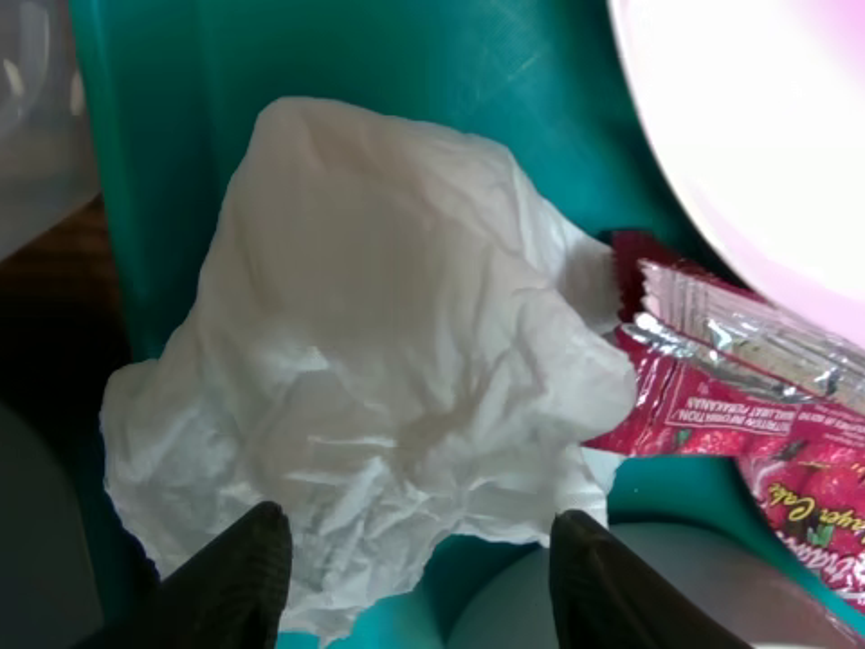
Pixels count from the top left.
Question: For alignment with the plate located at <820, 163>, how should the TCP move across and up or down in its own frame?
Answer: 2.8 in right, 2.1 in up

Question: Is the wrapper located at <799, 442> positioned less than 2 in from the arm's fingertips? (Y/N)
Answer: N

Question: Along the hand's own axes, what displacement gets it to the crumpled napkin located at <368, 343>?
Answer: 0.3 in left, 1.2 in up, 0.3 in forward

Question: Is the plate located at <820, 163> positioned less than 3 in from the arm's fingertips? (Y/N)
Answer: N

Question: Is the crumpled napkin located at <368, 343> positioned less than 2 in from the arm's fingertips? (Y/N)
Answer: Y

